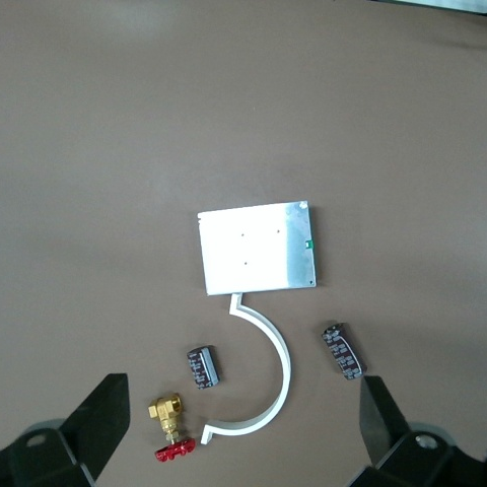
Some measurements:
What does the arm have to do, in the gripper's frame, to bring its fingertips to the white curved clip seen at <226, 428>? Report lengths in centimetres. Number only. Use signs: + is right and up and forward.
-4.3, -19.2, 31.0
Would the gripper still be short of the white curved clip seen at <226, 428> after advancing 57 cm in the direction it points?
no
